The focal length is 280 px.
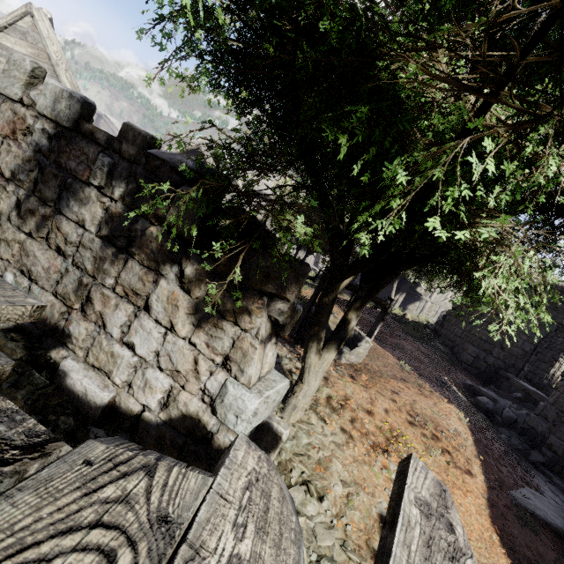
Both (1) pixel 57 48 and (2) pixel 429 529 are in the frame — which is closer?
(2) pixel 429 529

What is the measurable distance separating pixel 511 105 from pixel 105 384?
3678mm

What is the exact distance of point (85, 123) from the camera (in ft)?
9.51

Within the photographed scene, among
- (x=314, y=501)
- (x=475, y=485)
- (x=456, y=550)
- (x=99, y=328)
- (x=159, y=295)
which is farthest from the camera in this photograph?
(x=475, y=485)

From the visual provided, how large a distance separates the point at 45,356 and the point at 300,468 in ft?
10.6

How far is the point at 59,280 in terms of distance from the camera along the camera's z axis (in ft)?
9.97

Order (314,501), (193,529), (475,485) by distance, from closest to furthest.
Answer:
(193,529)
(314,501)
(475,485)

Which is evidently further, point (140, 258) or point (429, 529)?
point (140, 258)

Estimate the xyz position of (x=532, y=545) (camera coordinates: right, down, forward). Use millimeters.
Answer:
(3664, 3857, 4121)

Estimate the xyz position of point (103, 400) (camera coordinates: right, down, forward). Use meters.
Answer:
(-1.78, 1.18, 2.81)

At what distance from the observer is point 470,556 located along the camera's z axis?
1221 mm

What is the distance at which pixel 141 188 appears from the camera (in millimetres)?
2760

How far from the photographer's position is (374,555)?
3061 mm

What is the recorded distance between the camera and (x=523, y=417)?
8.66 m

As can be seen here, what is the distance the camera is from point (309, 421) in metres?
4.23

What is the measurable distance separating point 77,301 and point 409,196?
3325mm

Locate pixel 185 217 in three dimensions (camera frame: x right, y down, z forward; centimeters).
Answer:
(-87, -58, 254)

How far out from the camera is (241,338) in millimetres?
2559

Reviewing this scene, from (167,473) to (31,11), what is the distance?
13764mm

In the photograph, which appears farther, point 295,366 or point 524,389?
point 524,389

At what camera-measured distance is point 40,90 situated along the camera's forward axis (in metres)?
3.04

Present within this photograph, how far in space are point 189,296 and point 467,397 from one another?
11018 mm

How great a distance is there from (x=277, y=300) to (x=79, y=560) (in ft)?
6.40
